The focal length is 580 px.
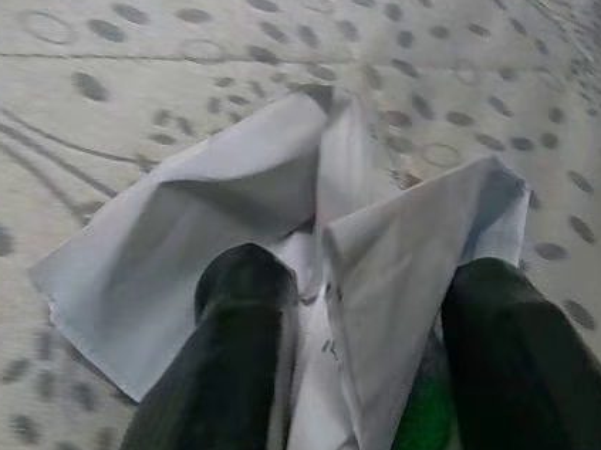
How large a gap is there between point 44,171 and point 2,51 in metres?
0.033

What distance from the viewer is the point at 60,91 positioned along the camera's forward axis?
0.413 ft

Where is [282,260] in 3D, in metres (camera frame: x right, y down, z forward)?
(-0.003, 0.007, 0.110)

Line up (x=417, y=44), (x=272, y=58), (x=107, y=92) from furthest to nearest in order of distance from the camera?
(x=417, y=44)
(x=272, y=58)
(x=107, y=92)

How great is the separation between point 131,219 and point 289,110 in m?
0.035

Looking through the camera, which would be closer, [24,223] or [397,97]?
[24,223]

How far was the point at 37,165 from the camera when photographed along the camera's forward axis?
0.114 metres

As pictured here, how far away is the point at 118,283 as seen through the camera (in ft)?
0.327

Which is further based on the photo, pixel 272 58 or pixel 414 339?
pixel 272 58

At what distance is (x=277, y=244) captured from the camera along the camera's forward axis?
115 millimetres

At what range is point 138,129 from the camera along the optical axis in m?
0.127

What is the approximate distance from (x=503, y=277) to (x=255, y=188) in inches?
1.84

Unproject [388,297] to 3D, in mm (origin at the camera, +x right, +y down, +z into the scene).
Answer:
(13, 11, 84)

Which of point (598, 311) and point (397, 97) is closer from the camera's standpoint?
point (598, 311)

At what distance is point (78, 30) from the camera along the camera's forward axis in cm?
13.7

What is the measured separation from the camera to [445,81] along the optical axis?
0.567ft

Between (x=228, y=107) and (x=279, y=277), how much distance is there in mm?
59

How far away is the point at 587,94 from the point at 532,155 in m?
0.051

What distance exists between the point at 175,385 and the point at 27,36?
9.6 cm

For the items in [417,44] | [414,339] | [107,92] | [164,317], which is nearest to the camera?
[414,339]

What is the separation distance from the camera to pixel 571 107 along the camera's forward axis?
0.622 feet

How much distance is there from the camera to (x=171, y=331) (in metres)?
0.106

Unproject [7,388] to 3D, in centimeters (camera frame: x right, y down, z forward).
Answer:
(-4.5, 2.5, 9.0)
